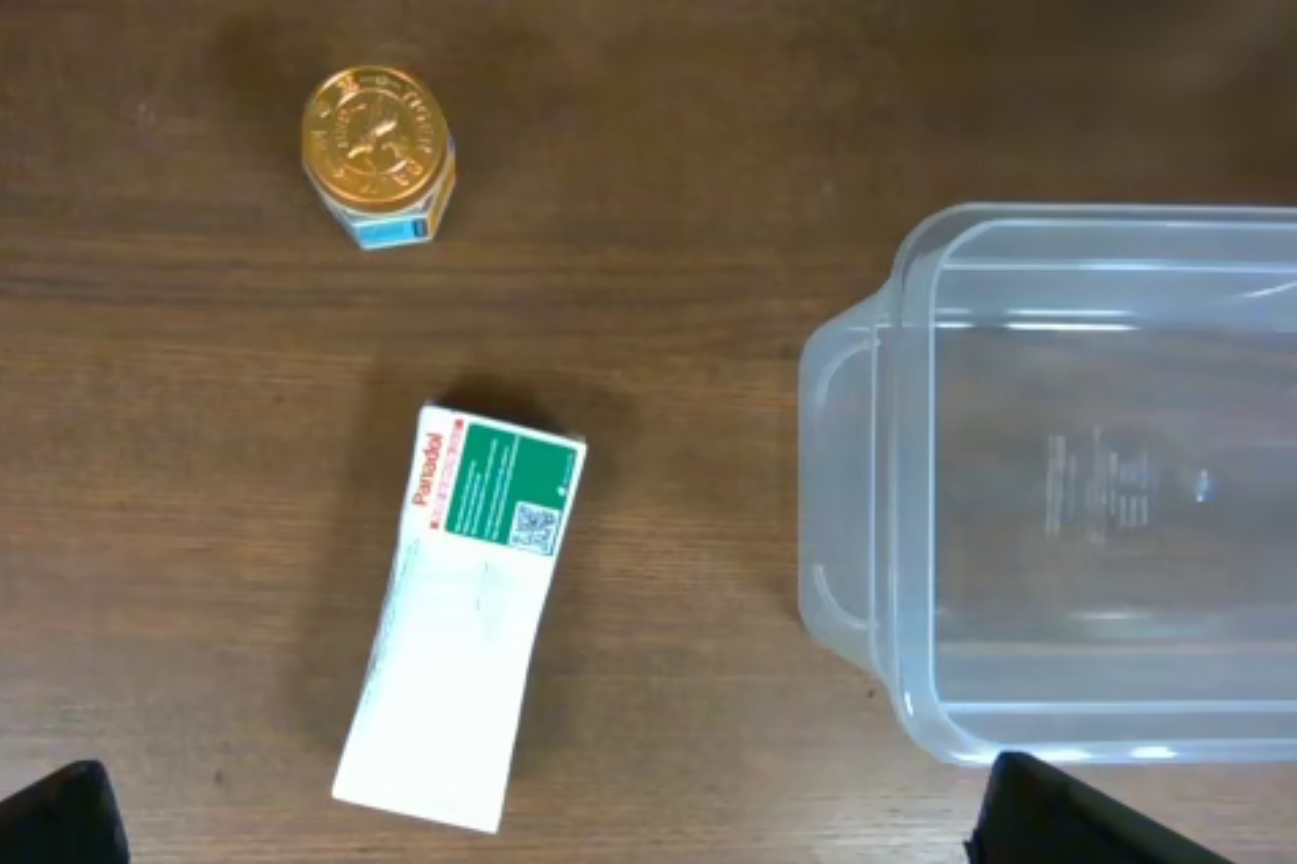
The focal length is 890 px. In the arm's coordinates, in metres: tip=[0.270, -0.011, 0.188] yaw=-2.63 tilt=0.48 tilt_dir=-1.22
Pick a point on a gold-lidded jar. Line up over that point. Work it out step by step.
Gold-lidded jar: at (377, 156)
Where the gripper would land: (510, 613)
Gap right in the picture ≈ -0.038 m
Gap up in the picture ≈ 0.128 m
Picture right, in the arm's axes = (cos(yaw), sin(yaw)) = (cos(-2.63), sin(-2.63)) = (-0.872, -0.490)
Picture up, in the arm's axes = (-sin(yaw), cos(yaw)) = (0.490, -0.872)
Move = gap right × picture right + gap up × picture up = -0.038 × (-0.872, -0.490) + 0.128 × (0.490, -0.872) = (0.096, -0.093) m
New position = tip + move = (0.270, -0.011) + (0.096, -0.093) = (0.366, -0.104) m
Distance to move = √(0.096² + (-0.093)²) = 0.134 m
Lined up to begin with (within 0.02 m)? 0.134 ≥ 0.02, so no
